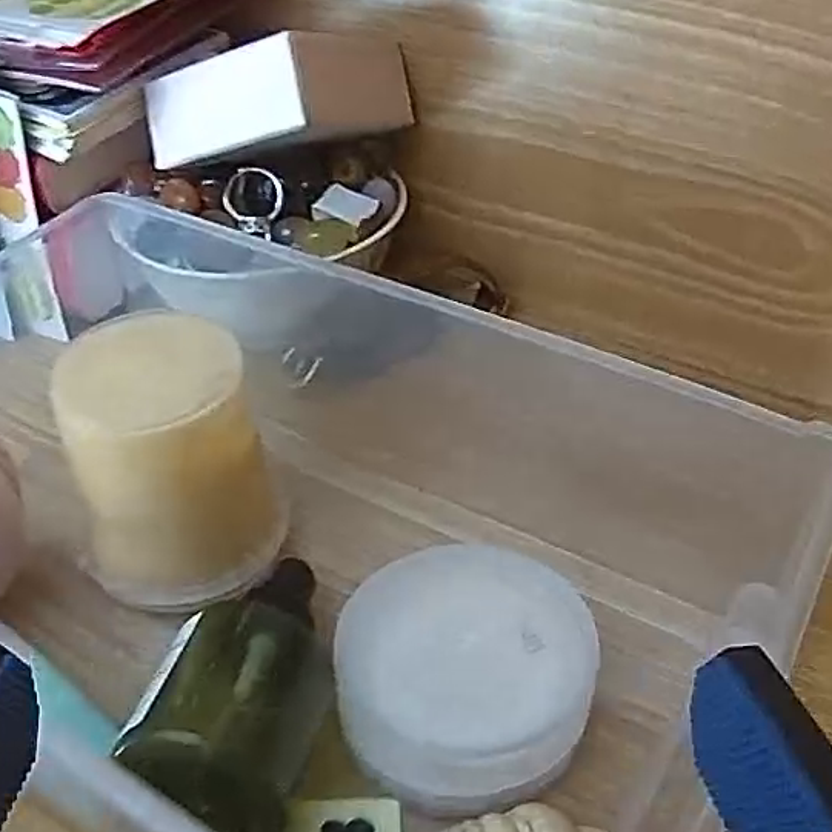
Input: If the gripper is at the image centre, which way, right or left, must it move in the image to get away from the dark green bottle near x=223, y=734?
1) right
2) left
Output: 1
Input: Cropping away the half of the image without the dark green bottle near x=223, y=734, which half would be kept, left or right?
1) right
2) left
Output: 2
